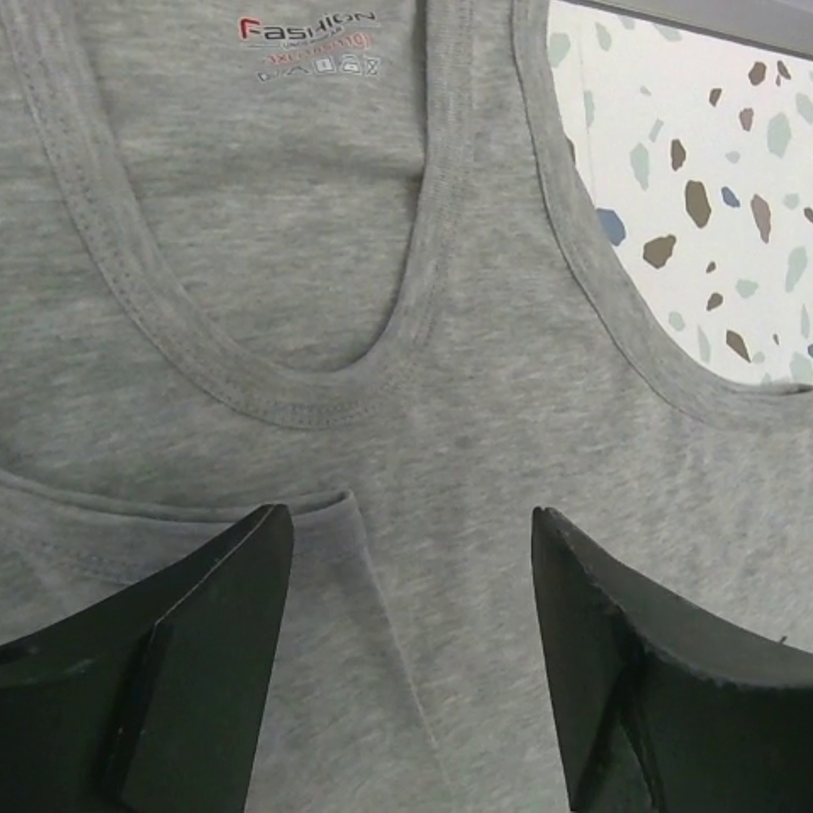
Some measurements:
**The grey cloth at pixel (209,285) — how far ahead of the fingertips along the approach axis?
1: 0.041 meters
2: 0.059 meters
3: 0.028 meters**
2

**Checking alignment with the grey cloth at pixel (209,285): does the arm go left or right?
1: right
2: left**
2

